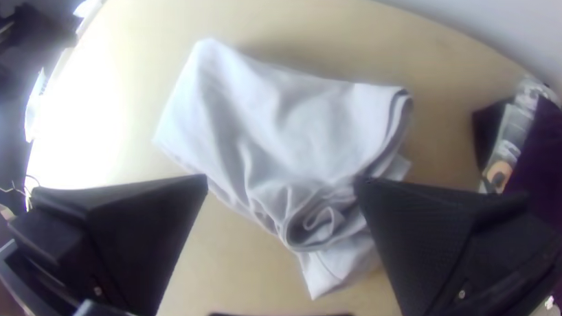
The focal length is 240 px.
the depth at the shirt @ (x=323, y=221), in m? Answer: about 0.166 meters
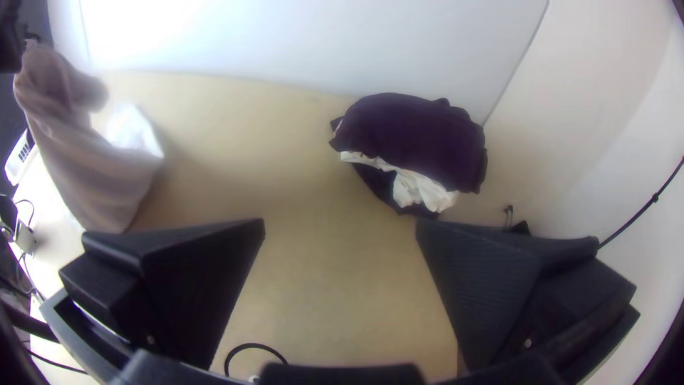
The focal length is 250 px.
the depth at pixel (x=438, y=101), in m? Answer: about 0.460 meters
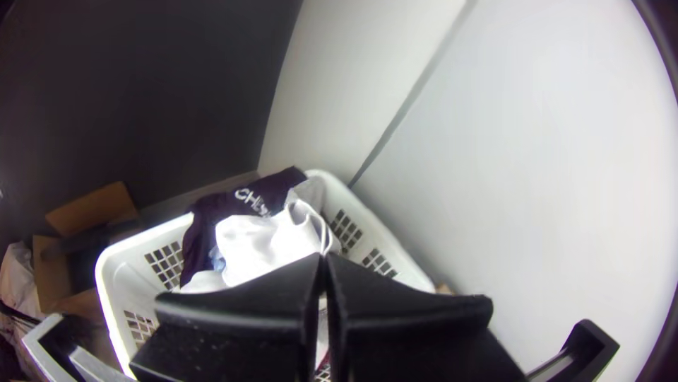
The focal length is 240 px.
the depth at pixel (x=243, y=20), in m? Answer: about 0.645 meters
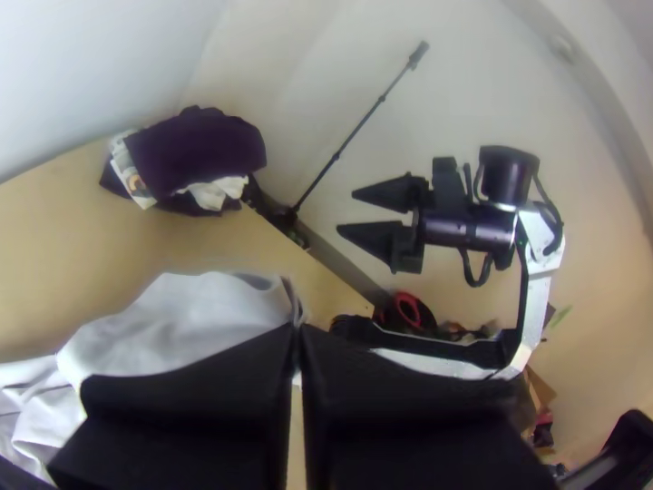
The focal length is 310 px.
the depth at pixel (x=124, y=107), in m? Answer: about 0.684 meters
